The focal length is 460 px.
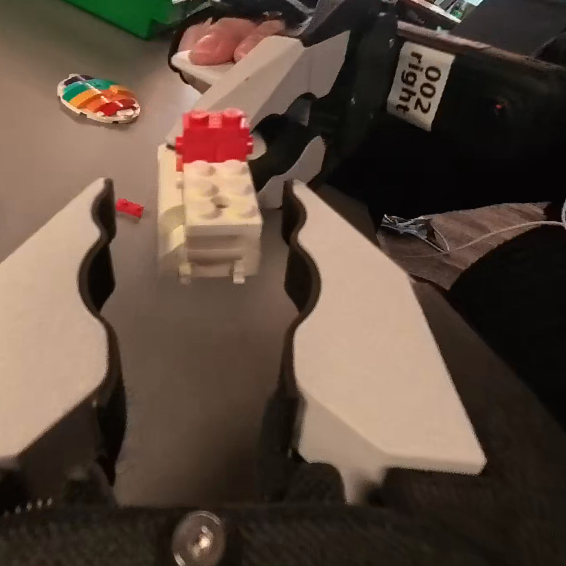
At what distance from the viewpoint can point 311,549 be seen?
0.180ft

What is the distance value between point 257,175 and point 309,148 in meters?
0.036

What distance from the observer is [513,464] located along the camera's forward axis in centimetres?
7.1

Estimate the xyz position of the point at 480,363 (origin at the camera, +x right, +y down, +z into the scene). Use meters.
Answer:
(0.031, 0.012, 0.085)

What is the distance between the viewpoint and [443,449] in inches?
2.81

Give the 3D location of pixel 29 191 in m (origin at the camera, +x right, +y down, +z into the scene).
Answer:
(-0.138, -0.050, 0.225)

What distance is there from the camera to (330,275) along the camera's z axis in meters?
0.098

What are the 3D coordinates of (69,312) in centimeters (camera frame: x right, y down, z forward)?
(-4.0, 0.5, 8.0)

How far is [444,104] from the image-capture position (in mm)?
237

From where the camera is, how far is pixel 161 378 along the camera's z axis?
0.191m

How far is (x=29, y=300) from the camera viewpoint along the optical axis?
0.081m

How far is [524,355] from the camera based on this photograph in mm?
282

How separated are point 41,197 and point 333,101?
16.0cm

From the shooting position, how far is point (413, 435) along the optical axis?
0.072 meters
